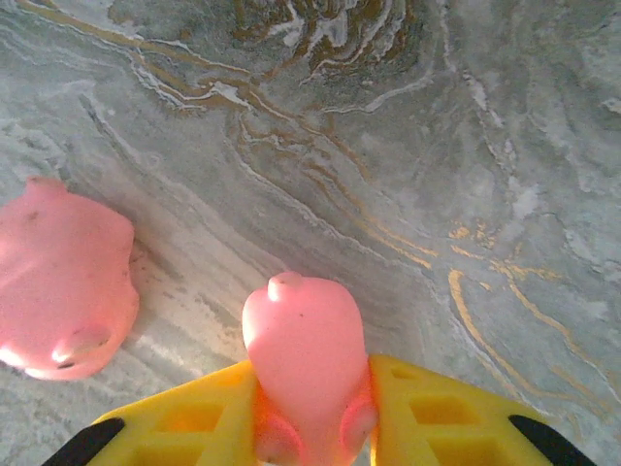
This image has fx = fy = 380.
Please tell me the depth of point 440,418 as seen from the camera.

Approximately 7.3 centimetres.

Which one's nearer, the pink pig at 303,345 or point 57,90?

The pink pig at 303,345.

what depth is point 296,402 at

Approximately 7.2 centimetres.

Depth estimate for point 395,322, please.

Approximately 10.5 centimetres.

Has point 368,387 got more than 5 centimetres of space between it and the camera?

Yes.

